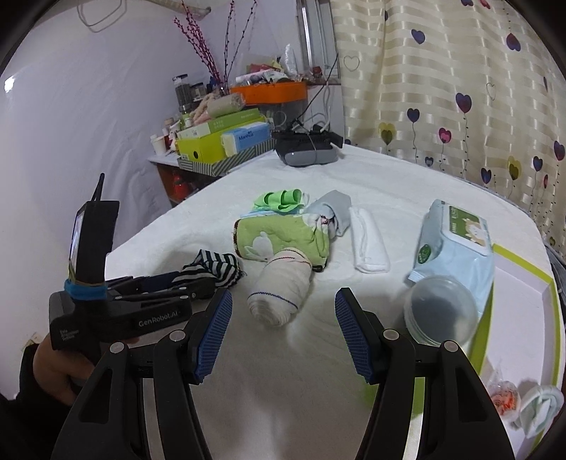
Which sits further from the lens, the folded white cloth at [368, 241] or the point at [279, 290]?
the folded white cloth

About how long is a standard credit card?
A standard credit card is about 8.6 centimetres long.

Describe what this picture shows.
A black gripper reaches over a white table with several cloths and a plastic pack on it, while a person's hand holds a black device at the left.

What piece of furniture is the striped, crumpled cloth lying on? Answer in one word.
Table

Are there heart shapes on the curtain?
Yes, the curtain has hearts on it.

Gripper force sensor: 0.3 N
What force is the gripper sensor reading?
The gripper force sensor reads 0.3 N.

